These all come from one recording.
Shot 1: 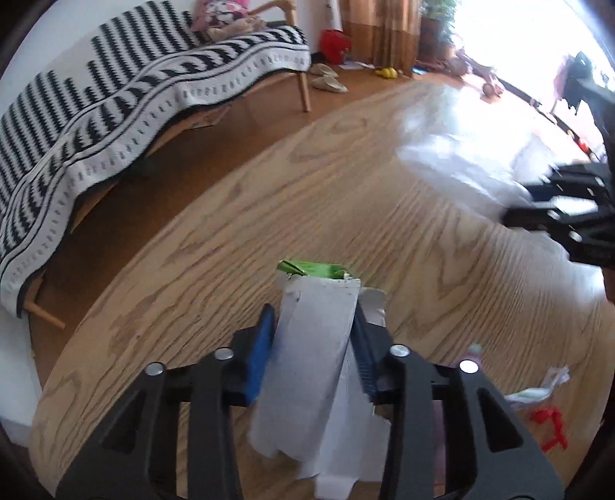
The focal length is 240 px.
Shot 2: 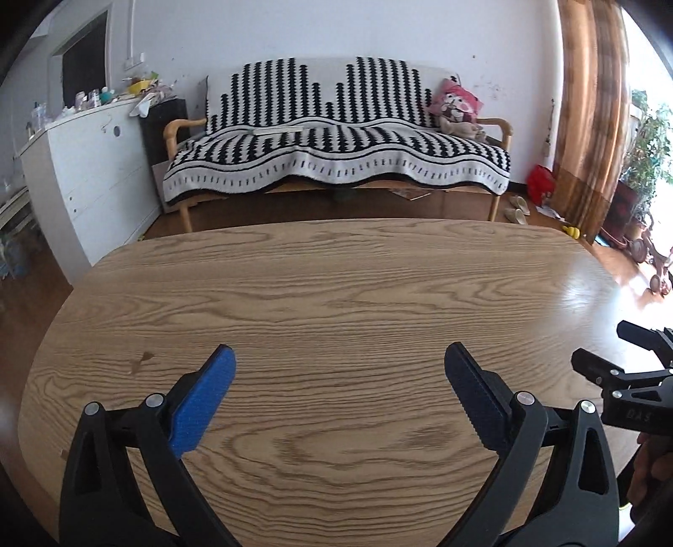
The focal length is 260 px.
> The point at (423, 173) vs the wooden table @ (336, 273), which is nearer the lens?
The wooden table @ (336, 273)
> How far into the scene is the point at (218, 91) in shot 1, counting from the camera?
Approximately 0.639 metres
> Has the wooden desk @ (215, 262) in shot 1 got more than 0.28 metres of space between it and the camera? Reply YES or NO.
NO
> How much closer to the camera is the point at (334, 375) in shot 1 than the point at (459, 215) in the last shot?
1.382 metres
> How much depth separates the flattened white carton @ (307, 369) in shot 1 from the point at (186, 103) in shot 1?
Approximately 0.489 metres
